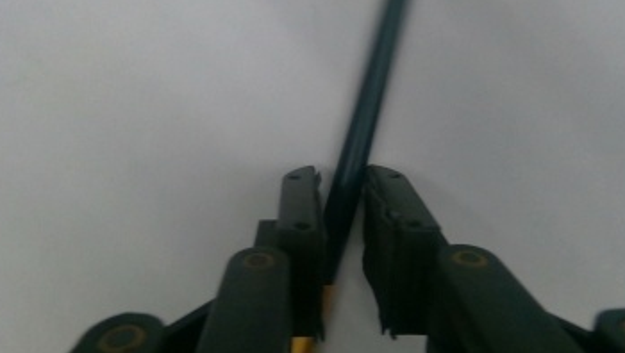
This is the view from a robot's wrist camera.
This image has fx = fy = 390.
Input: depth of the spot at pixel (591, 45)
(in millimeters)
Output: 102 millimeters
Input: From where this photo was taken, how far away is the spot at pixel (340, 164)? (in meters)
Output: 0.103 meters
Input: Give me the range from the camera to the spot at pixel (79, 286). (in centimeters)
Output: 11.3 centimeters
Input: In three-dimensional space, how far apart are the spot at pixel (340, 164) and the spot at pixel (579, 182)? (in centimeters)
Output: 6.7 centimeters
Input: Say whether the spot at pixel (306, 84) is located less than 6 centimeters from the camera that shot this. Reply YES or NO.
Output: NO
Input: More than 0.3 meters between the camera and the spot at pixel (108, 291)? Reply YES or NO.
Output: NO
